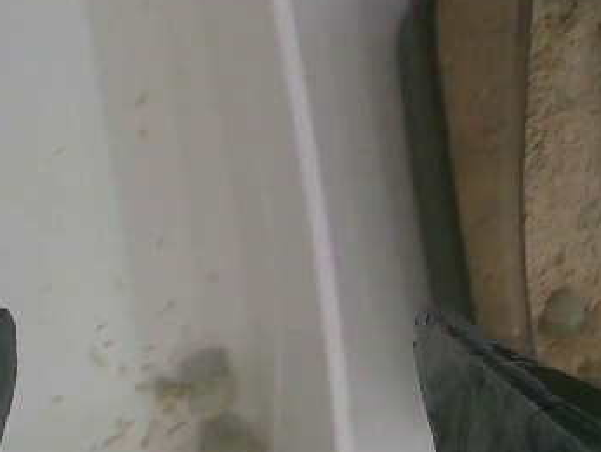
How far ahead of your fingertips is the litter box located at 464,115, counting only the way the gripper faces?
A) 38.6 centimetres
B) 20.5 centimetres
B
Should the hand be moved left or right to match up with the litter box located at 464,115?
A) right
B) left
A
